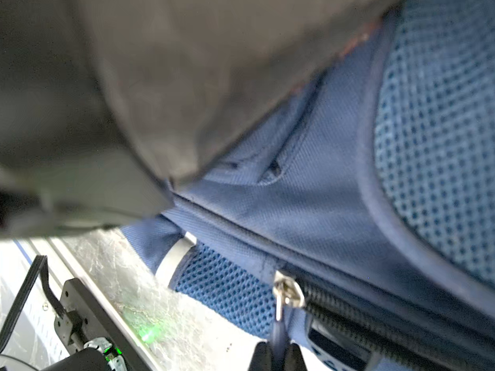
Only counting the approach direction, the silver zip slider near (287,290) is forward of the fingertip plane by 1.2 cm.
